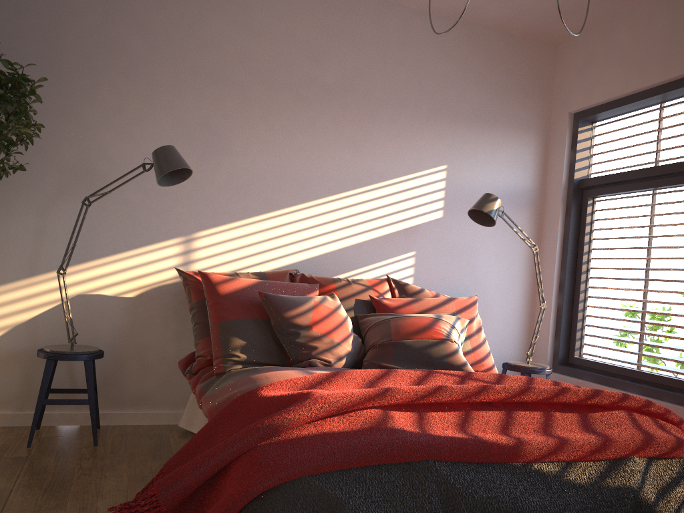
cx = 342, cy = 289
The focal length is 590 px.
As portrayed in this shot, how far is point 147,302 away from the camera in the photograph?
362cm

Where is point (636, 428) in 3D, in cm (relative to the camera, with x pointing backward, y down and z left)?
(-221, 52, -110)

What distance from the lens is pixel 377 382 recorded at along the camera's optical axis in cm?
232

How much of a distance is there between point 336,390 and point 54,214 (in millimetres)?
2192

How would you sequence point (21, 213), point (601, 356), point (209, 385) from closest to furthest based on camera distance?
point (209, 385)
point (21, 213)
point (601, 356)

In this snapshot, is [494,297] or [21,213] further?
[494,297]

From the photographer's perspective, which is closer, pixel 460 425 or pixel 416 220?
pixel 460 425

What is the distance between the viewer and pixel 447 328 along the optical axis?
3271mm

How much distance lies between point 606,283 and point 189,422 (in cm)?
296

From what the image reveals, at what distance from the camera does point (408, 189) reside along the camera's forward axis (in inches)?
165

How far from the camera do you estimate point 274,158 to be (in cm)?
385

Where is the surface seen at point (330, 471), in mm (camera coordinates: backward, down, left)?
(-1706, 525, 32)

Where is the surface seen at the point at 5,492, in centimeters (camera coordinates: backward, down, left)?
(-245, 84, 140)

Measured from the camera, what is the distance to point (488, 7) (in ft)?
13.3

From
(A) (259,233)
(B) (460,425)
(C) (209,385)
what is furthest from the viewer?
(A) (259,233)

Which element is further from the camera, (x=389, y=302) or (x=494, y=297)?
(x=494, y=297)

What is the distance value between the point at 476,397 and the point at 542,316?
2.27 meters

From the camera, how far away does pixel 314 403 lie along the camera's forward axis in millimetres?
1899

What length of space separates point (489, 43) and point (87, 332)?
3.42 metres

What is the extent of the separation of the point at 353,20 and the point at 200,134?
1316 millimetres

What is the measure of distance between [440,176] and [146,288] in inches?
85.5

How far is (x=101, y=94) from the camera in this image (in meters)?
3.48

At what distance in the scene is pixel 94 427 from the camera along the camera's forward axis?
3140mm
